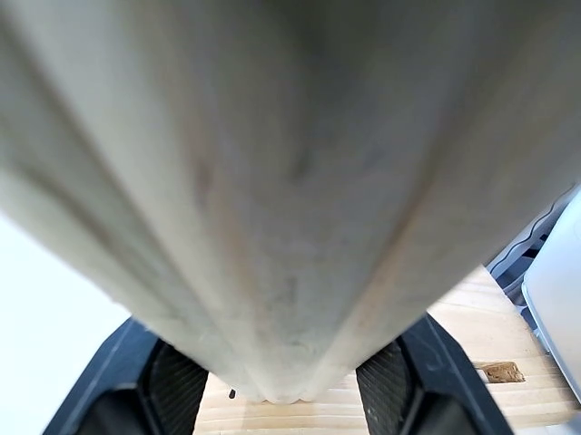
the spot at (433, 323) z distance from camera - 67 mm.
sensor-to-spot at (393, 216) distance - 41 mm.
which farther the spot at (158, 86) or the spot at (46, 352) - The spot at (46, 352).
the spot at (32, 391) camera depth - 138 mm.
